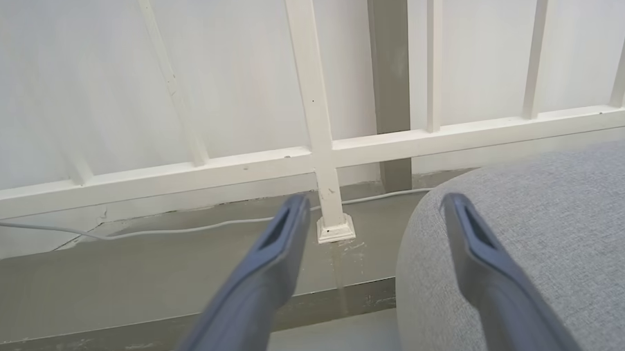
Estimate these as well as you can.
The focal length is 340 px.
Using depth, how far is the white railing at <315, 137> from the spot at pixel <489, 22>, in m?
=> 0.507 metres.
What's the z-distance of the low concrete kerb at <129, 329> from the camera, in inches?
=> 22.4 inches.
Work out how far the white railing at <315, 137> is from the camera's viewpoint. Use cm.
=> 57.6 centimetres.
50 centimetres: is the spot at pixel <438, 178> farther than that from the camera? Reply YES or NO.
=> YES.
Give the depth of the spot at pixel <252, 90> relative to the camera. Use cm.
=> 79.2 centimetres.
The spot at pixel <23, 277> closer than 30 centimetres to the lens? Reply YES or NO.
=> NO.
